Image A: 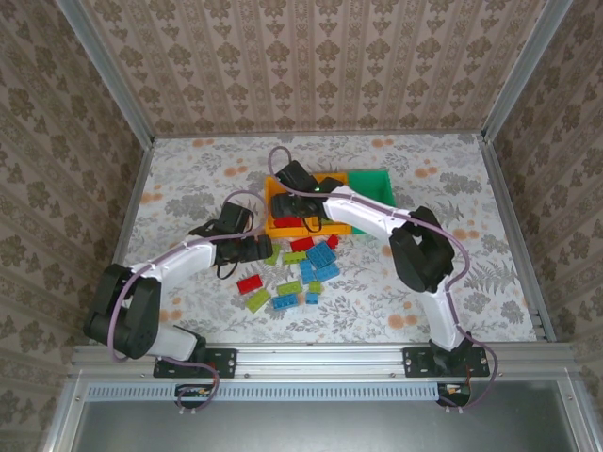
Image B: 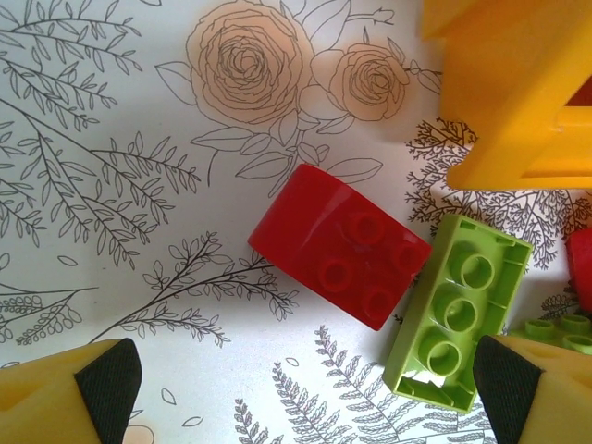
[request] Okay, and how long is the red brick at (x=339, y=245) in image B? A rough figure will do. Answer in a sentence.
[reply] In real life, the red brick at (x=339, y=245) in image B is about 50 mm long.
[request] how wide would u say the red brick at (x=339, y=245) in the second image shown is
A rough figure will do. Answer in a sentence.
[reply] A grasp on the red brick at (x=339, y=245) in the second image shown requires a jaw opening of about 31 mm.
